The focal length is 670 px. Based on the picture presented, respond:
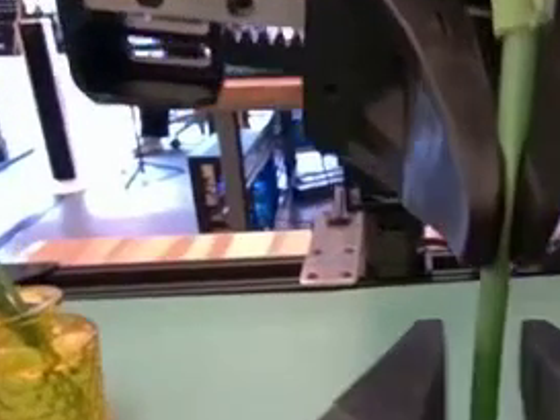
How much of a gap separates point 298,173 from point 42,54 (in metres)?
1.557

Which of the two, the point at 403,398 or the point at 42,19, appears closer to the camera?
the point at 403,398

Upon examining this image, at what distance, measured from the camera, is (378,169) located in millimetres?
142

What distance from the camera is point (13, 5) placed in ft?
12.737

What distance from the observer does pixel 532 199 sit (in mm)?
86

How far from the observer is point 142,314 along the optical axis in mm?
595

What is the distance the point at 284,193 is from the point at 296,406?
253.8 centimetres

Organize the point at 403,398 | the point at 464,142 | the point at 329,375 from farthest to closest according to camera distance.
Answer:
the point at 329,375, the point at 464,142, the point at 403,398

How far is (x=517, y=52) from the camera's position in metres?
0.090

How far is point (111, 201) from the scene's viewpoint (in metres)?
3.624

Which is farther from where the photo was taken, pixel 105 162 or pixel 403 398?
pixel 105 162

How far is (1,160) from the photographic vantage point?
4469 millimetres

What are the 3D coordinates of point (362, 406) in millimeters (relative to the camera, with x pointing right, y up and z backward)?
(9, -22, -73)

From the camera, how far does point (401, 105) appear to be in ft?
0.450

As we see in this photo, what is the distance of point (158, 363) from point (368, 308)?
169 mm

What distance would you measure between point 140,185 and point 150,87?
3734 millimetres

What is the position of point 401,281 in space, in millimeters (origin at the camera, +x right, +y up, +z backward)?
(108, -64, -584)
